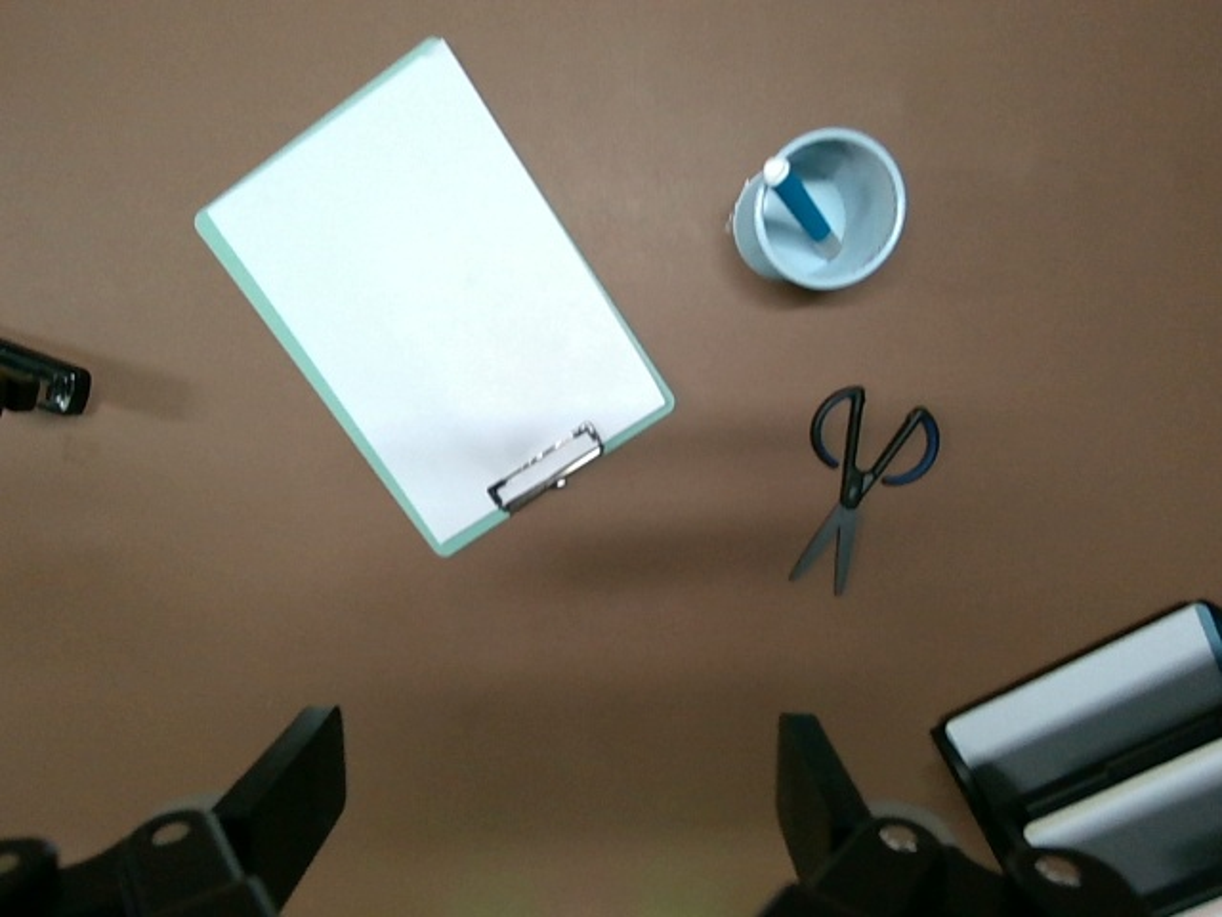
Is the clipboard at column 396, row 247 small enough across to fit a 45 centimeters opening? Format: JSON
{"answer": true}

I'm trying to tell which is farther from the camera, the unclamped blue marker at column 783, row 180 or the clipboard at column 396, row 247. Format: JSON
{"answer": "clipboard"}

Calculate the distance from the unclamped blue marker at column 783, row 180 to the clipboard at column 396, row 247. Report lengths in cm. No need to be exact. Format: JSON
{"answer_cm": 28}

